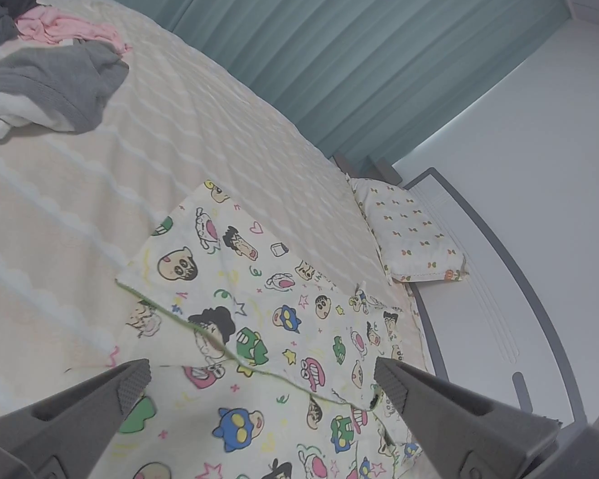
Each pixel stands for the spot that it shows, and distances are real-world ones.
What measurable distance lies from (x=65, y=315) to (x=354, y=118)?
170.7cm

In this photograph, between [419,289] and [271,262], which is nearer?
[271,262]

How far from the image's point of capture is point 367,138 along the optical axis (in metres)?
1.596

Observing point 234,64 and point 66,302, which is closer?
point 66,302

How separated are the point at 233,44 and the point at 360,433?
5.465 feet

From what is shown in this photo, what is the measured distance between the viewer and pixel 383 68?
1.247 metres

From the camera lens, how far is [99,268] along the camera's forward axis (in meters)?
0.161

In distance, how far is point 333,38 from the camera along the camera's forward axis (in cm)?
111.4

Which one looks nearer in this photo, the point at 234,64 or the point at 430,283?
the point at 430,283

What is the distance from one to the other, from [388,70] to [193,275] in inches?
64.83

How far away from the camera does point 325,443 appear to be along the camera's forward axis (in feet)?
0.771

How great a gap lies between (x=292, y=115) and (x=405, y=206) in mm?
895

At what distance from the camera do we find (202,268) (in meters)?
0.248

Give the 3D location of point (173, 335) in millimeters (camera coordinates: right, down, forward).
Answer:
(-109, 85, 178)

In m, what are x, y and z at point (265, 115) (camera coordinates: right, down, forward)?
(-0.129, -0.521, 0.912)

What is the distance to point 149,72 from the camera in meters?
0.423

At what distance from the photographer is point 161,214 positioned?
0.811 feet

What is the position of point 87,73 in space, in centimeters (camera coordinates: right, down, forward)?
(-27.4, -23.3, 19.5)

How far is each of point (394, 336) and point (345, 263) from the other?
0.214 meters

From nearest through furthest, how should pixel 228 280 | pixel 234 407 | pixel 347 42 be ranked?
pixel 234 407
pixel 228 280
pixel 347 42

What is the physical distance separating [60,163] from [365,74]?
1598 mm

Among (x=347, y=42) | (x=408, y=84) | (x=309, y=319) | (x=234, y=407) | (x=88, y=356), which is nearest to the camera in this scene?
(x=88, y=356)

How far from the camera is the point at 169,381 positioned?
0.142 metres
